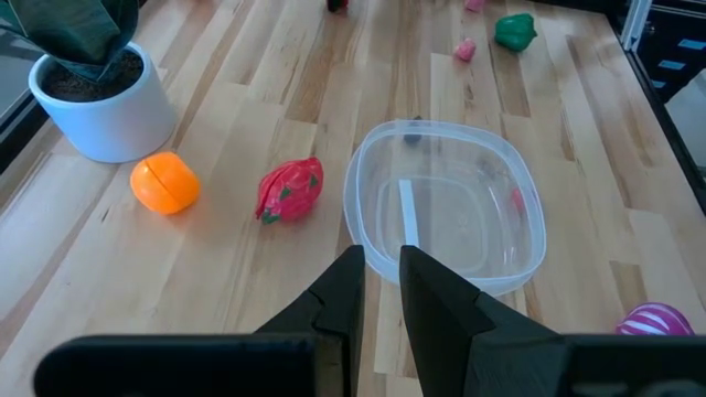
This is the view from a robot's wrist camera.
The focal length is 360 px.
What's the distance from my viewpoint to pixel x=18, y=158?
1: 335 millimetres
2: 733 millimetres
1
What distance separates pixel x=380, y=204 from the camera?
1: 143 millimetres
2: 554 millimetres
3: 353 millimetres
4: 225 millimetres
3
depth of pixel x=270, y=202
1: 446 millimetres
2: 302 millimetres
2
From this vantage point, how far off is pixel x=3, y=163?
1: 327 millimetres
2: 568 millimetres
1
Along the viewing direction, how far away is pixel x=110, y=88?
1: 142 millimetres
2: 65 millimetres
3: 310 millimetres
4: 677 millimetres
3
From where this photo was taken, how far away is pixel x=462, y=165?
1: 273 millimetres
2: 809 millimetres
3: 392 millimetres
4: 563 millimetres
3
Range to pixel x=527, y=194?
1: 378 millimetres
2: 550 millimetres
1
